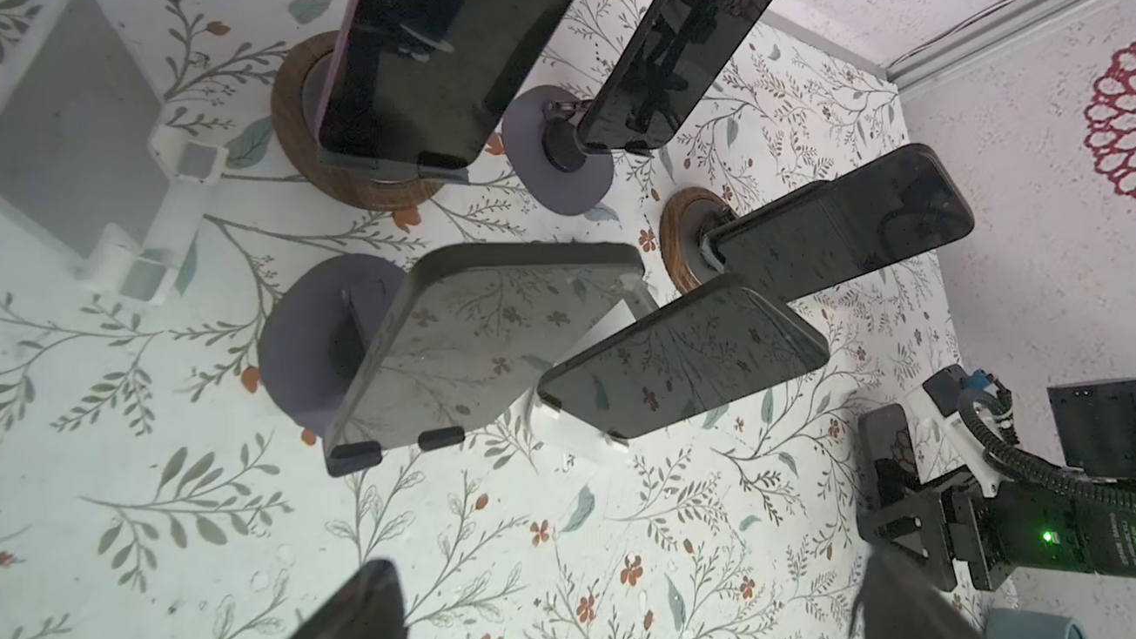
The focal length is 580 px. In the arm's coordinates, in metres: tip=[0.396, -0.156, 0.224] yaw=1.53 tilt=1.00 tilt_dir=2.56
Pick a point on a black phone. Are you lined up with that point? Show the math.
Black phone: pixel (727, 342)
Where the gripper would land if lowered straight down: (316, 524)
Offset right in the image ≈ 0.128 m
Offset up in the image ≈ 0.070 m
Image right, in the arm's axes = (cos(yaw), sin(yaw)) = (cos(1.53), sin(1.53)) = (0.041, 0.999)
Image up, in the arm's axes = (-sin(yaw), cos(yaw)) = (-0.999, 0.041)
Move = offset right · image right + offset up · image up = 0.128 · (0.041, 0.999) + 0.070 · (-0.999, 0.041) = (-0.065, 0.131) m
Target = tip + move = (0.396, -0.156) + (-0.065, 0.131) = (0.331, -0.025) m
Length of the move = √((-0.065)² + 0.131²) = 0.146 m
Lined up (within 0.02 m)? 0.146 ≥ 0.02, so no
